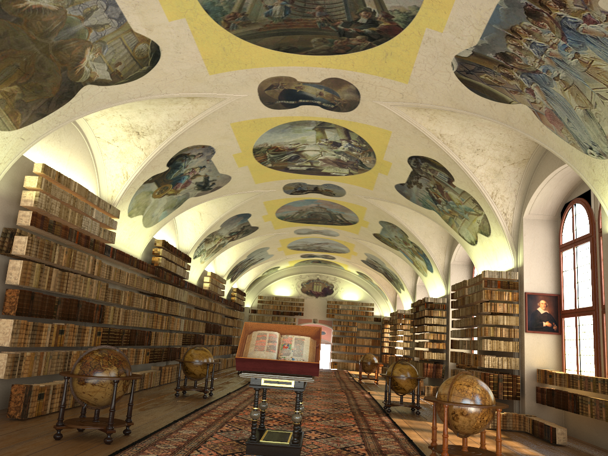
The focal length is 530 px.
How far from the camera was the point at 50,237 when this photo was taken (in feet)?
36.9

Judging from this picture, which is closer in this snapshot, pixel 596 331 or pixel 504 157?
pixel 596 331

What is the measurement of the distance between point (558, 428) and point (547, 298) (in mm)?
3519

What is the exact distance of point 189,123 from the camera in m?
13.2

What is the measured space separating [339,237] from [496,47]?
1988 centimetres

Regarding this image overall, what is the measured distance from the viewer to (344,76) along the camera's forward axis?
11490 millimetres

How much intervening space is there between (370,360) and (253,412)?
59.1ft

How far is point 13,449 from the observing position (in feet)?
23.8

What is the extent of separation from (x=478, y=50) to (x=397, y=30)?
1.48 m

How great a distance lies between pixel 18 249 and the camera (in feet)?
32.6

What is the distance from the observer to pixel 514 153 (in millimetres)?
12748

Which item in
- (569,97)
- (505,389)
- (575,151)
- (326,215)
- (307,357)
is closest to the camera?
(307,357)

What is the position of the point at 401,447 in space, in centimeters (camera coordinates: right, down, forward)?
(170, 365, 918)

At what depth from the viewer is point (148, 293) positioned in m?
17.4

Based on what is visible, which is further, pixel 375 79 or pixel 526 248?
pixel 526 248

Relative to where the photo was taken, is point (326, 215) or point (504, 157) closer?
point (504, 157)

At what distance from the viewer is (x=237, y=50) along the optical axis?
1057cm

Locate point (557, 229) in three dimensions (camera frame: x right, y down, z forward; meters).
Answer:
(6.52, -0.23, 13.52)

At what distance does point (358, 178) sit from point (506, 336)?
742 cm

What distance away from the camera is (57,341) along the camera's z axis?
11.2m

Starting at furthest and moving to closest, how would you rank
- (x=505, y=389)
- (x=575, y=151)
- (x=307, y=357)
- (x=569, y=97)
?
(x=505, y=389), (x=575, y=151), (x=569, y=97), (x=307, y=357)

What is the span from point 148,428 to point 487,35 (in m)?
8.96

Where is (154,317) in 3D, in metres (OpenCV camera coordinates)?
(-4.97, 2.61, 17.46)
